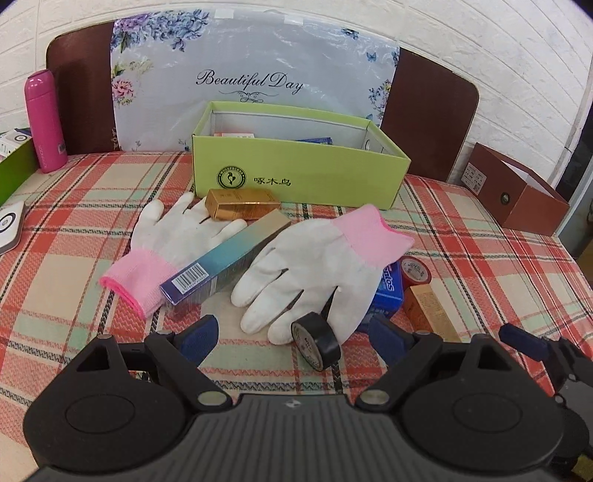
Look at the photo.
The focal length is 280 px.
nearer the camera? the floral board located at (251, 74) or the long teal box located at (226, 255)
the long teal box
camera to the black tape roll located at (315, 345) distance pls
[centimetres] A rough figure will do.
19 centimetres
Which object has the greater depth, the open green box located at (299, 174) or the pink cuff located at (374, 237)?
the open green box
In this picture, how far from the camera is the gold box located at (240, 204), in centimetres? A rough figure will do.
29 centimetres
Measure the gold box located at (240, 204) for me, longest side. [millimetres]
88 millimetres
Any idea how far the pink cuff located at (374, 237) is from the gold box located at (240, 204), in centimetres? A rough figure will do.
15 centimetres
